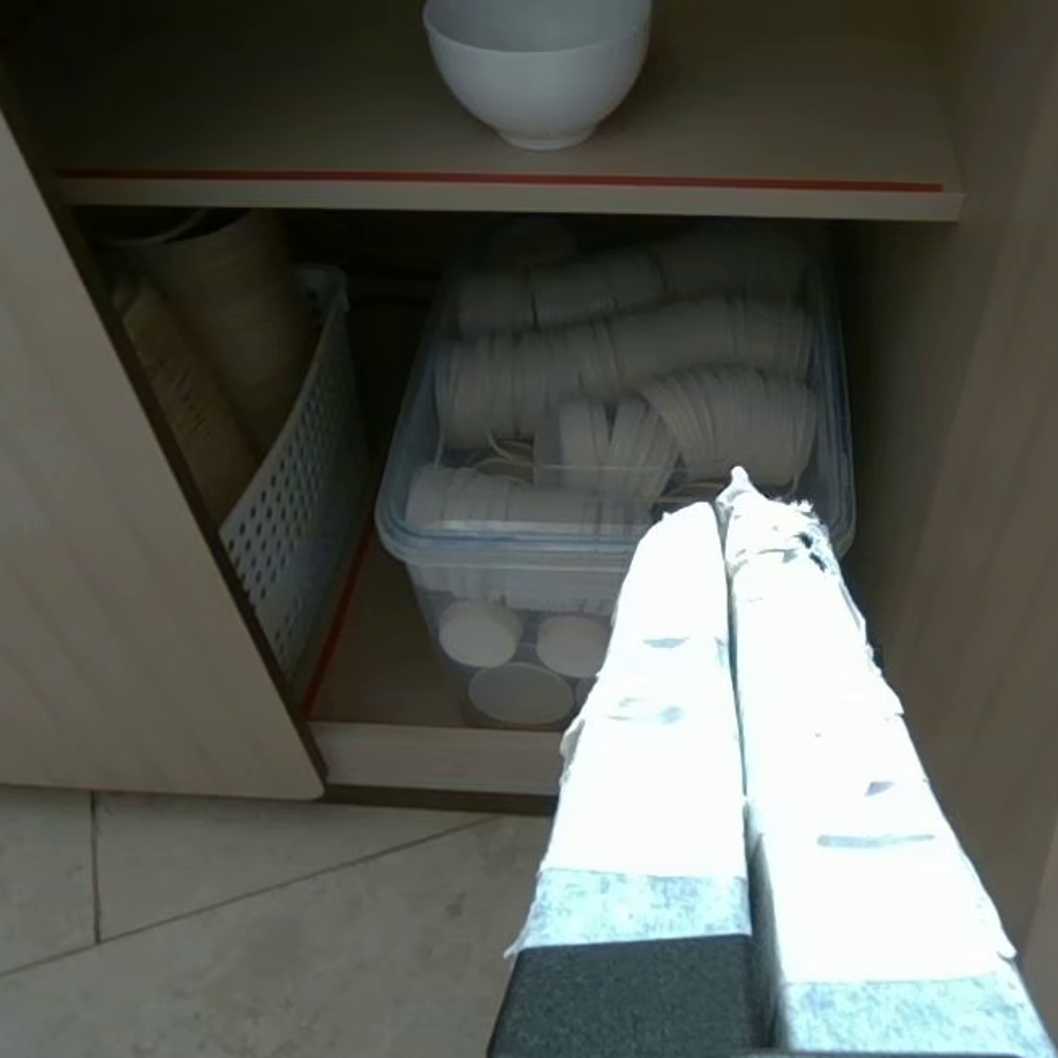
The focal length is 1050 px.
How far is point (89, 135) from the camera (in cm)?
57.0
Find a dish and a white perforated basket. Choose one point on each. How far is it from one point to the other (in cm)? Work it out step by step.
Dish: pixel (538, 65), depth ~ 50.7 cm
White perforated basket: pixel (300, 470), depth ~ 79.8 cm
Difference in the image plane ~ 26.7 cm
Depth difference = 79.8 - 50.7 = 29.1 cm
Total distance = sqrt(difference in the image plane**2 + depth difference**2) = sqrt(26.7**2 + 29.1**2) = 39.5 cm
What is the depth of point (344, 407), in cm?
88.6
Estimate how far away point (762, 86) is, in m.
0.600
